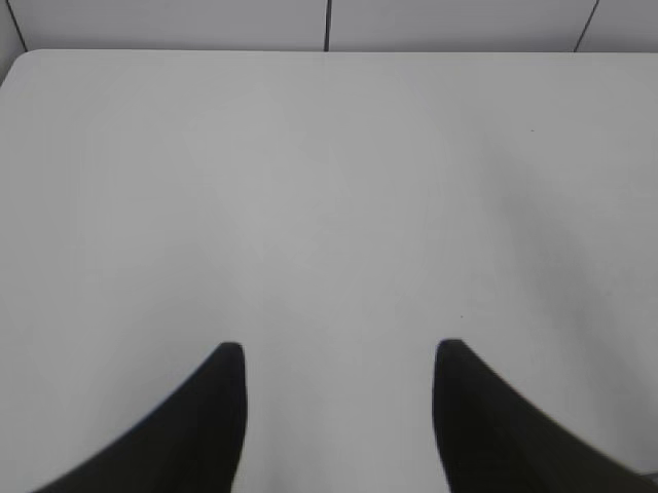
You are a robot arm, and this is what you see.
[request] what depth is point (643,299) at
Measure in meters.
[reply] 0.388
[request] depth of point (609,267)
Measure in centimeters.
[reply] 40.9
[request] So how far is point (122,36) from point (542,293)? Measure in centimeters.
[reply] 53.8
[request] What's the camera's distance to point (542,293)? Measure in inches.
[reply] 15.4
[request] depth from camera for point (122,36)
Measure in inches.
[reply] 23.8
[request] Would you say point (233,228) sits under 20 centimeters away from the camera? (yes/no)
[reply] No
